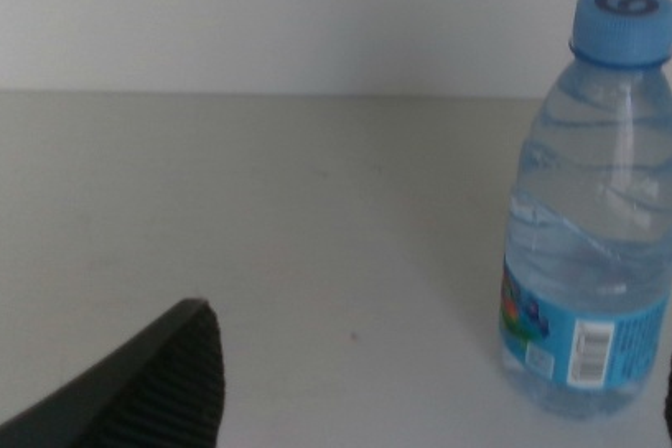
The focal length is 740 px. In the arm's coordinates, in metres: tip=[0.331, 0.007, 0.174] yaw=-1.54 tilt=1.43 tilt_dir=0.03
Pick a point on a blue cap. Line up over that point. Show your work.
Blue cap: at (625, 14)
Going straight down, the gripper lands: below the image
Error right in the image ≈ 0.060 m
Error up in the image ≈ 0.142 m
Image right, in the arm's axes = (cos(yaw), sin(yaw)) = (cos(-1.54), sin(-1.54)) = (0.031, -1.000)
Image up, in the arm's axes = (-sin(yaw), cos(yaw)) = (1.000, 0.031)
Move = error right × image right + error up × image up = 0.060 × (0.031, -1.000) + 0.142 × (1.000, 0.031) = (0.144, -0.056) m
Goal = tip + move = (0.331, 0.007) + (0.144, -0.056) = (0.475, -0.049) m
Length of the move = √(0.144² + (-0.056)²) = 0.155 m
Lined up already (within 0.02 m)? 0.155 ≥ 0.02, so no
